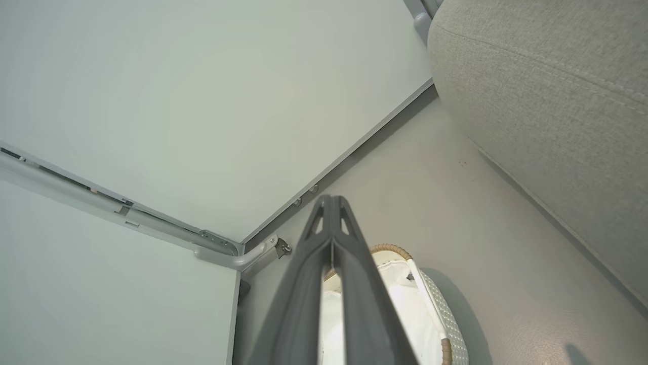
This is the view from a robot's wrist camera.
Input: What is the depth value of the basket at x=440, y=324, in meters? Leave out the unit.
Output: 0.320
Input: Length of the straight line joining pixel x=358, y=160 and pixel x=78, y=241, in meters? Leave out the unit.
Output: 0.867
Input: camera to pixel x=358, y=160 distance pls
I need it in meters. Leave out the unit.
Output: 0.902
